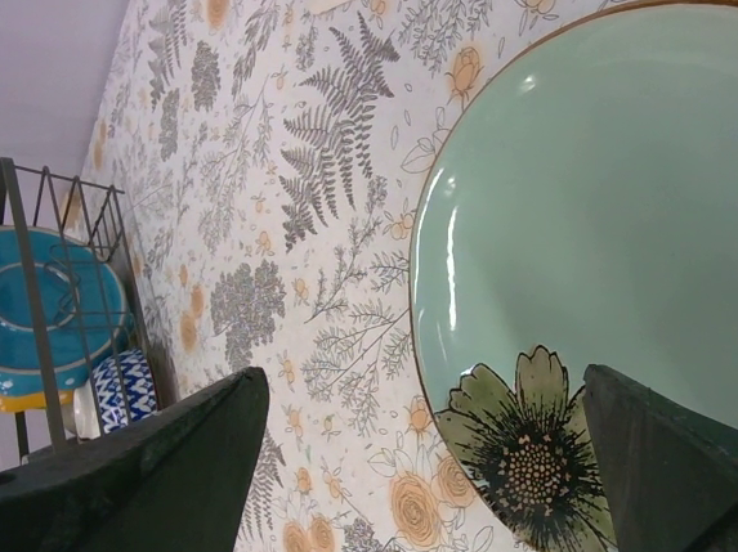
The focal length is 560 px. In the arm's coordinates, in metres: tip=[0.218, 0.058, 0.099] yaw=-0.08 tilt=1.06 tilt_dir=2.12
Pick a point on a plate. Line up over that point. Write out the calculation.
Plate: at (693, 220)
Where the gripper would land: (606, 341)
Error right in the image ≈ 0.032 m
Error up in the image ≈ 0.044 m
Image right, in the arm's axes = (cos(yaw), sin(yaw)) = (cos(-0.08), sin(-0.08)) = (0.997, -0.080)
Image up, in the arm's axes = (-sin(yaw), cos(yaw)) = (0.080, 0.997)
Move = error right * image right + error up * image up = 0.032 * (0.997, -0.080) + 0.044 * (0.080, 0.997) = (0.035, 0.041) m
Target = tip + move = (0.218, 0.058) + (0.035, 0.041) = (0.253, 0.099) m
Length of the move = sqrt(0.035^2 + 0.041^2) = 0.054 m
Already lined up (within 0.02 m)? 0.054 >= 0.02, so no
